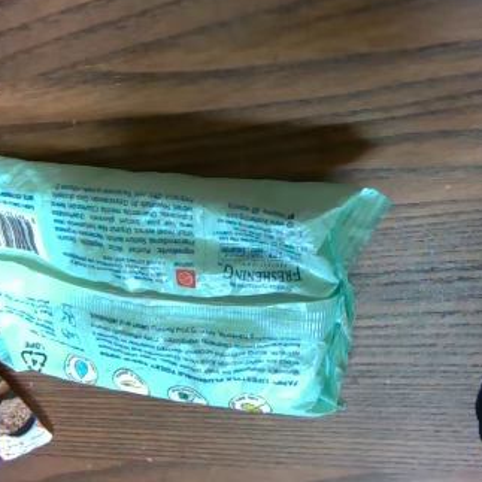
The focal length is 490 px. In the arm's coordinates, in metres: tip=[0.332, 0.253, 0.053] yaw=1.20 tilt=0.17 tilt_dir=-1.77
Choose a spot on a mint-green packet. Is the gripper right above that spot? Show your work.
Mint-green packet: at (170, 282)
Where the gripper would land: (271, 286)
Offset right in the picture ≈ -0.027 m
Offset up in the picture ≈ -0.002 m
Picture right, in the arm's axes = (cos(yaw), sin(yaw)) = (cos(1.20), sin(1.20)) = (0.362, 0.932)
Picture up, in the arm's axes = (-sin(yaw), cos(yaw)) = (-0.932, 0.362)
Move = offset right * picture right + offset up * picture up = -0.027 * (0.362, 0.932) + (-0.002) * (-0.932, 0.362) = (-0.008, -0.026) m
New position = tip + move = (0.332, 0.253) + (-0.008, -0.026) = (0.324, 0.227) m
Distance to move = sqrt((-0.008)^2 + (-0.026)^2) = 0.027 m
Lined up (within 0.02 m)? 0.027 >= 0.02, so no
